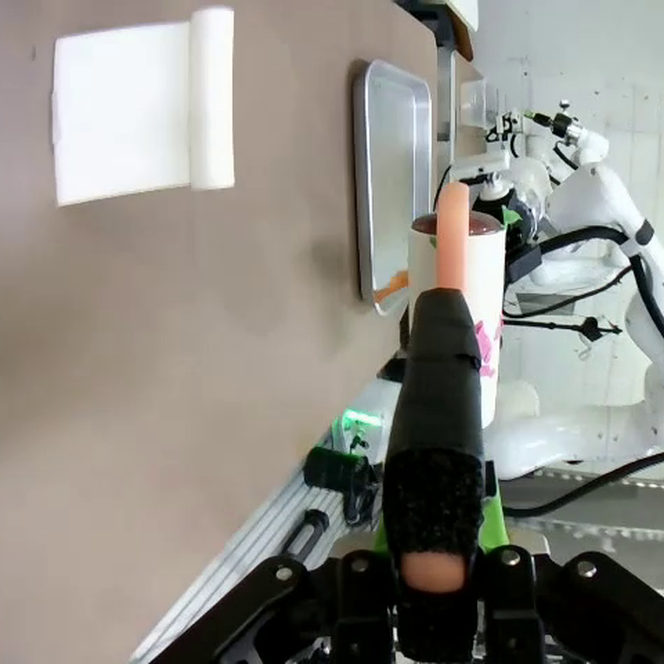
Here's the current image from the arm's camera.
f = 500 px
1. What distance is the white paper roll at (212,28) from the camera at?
Approximately 23.2 centimetres.
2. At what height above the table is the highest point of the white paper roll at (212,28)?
Approximately 8.9 centimetres.
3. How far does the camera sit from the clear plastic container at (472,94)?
Approximately 182.6 centimetres.
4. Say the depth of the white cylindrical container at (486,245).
Approximately 18.1 centimetres.
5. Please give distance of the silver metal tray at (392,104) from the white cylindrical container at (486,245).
Approximately 64.5 centimetres.
